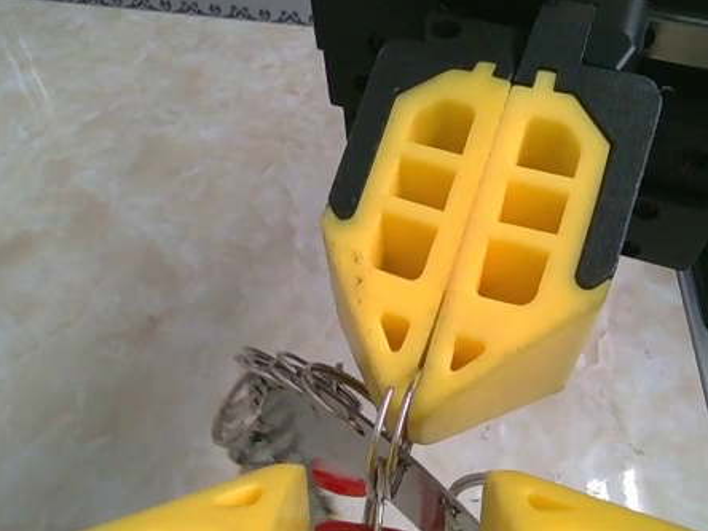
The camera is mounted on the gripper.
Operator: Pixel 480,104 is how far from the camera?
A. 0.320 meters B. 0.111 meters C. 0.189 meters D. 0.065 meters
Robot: B. 0.111 meters
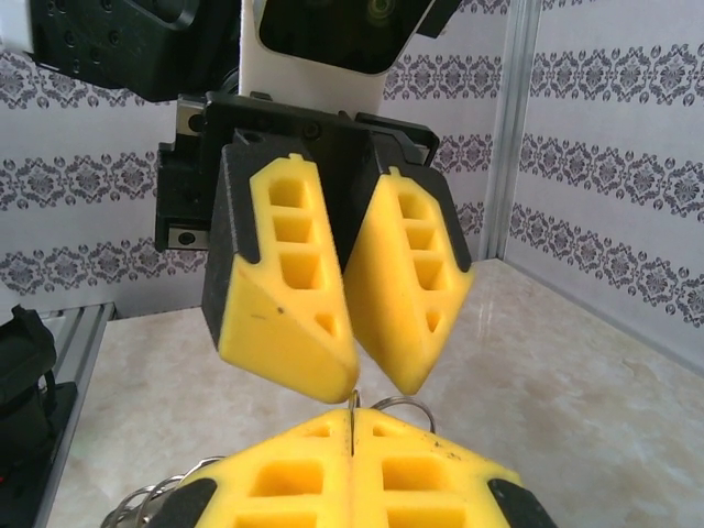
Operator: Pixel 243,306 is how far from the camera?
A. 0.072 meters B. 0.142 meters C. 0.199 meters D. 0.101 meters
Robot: D. 0.101 meters
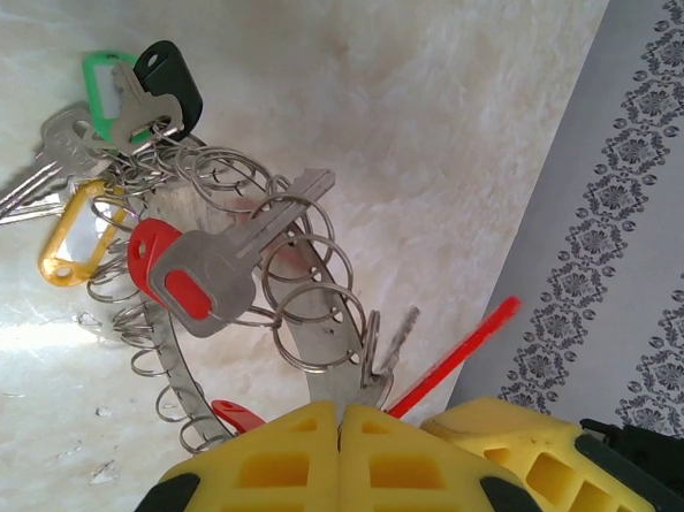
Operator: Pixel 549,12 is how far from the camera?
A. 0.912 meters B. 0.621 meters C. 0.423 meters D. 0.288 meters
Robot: C. 0.423 meters
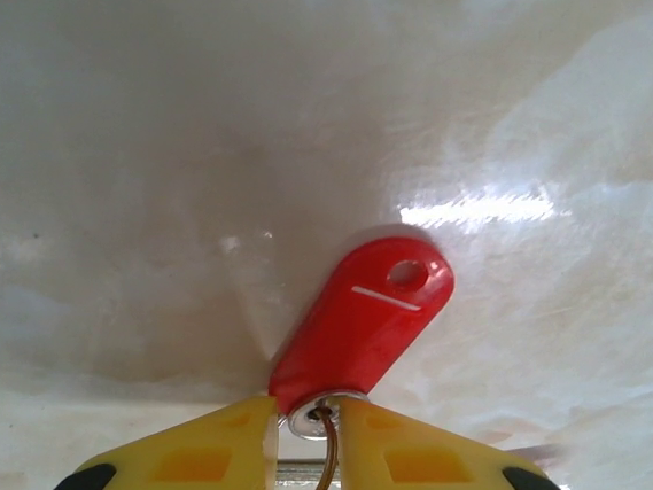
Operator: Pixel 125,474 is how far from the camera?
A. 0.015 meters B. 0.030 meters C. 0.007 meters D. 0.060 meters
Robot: D. 0.060 meters
